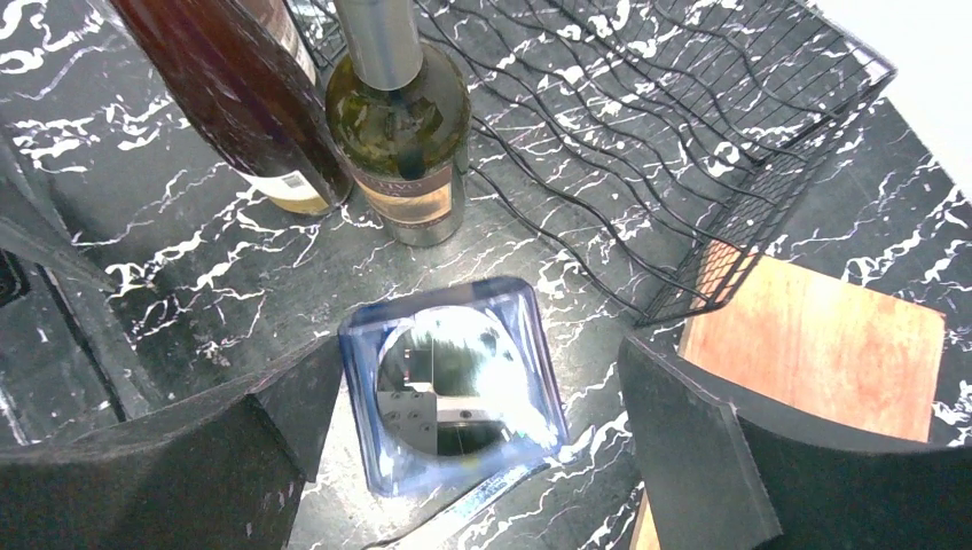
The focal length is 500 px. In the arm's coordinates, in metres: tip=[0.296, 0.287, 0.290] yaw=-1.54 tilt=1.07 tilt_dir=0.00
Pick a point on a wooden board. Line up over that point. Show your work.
Wooden board: pixel (815, 340)
Going straight down, the gripper lands at: (480, 343)
Offset right in the image ≈ 0.304 m
Offset up in the image ≈ 0.018 m
Image right, in the arm's axes = (cos(yaw), sin(yaw)) = (cos(-1.54), sin(-1.54)) = (0.031, -1.000)
Image up, in the arm's axes = (-sin(yaw), cos(yaw)) = (1.000, 0.031)
Move = offset right * image right + offset up * image up = 0.304 * (0.031, -1.000) + 0.018 * (1.000, 0.031) = (0.027, -0.303) m
New position = tip + move = (0.296, 0.287) + (0.027, -0.303) = (0.323, -0.016) m
Distance to move = sqrt(0.027^2 + (-0.303)^2) = 0.304 m
Lined up before moving (within 0.02 m)? 0.304 >= 0.02, so no
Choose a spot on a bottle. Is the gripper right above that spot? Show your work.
Bottle: pixel (396, 100)
Going straight down, the gripper lands at: (480, 343)
Offset right in the image ≈ -0.034 m
Offset up in the image ≈ 0.108 m
Image right, in the arm's axes = (cos(yaw), sin(yaw)) = (cos(-1.54), sin(-1.54)) = (0.031, -1.000)
Image up, in the arm's axes = (-sin(yaw), cos(yaw)) = (1.000, 0.031)
Move = offset right * image right + offset up * image up = -0.034 * (0.031, -1.000) + 0.108 * (1.000, 0.031) = (0.107, 0.037) m
New position = tip + move = (0.296, 0.287) + (0.107, 0.037) = (0.403, 0.324) m
Distance to move = sqrt(0.107^2 + 0.037^2) = 0.113 m
Lined up (within 0.02 m)? 0.113 >= 0.02, so no
